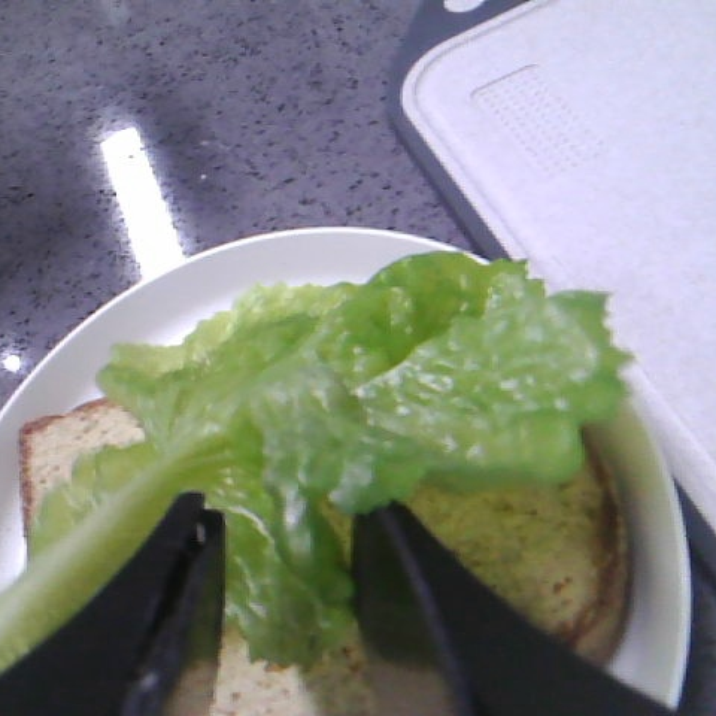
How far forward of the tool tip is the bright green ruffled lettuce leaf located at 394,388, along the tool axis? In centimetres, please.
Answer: 1.6cm
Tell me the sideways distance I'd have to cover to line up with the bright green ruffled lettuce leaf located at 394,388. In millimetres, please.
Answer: 18mm right
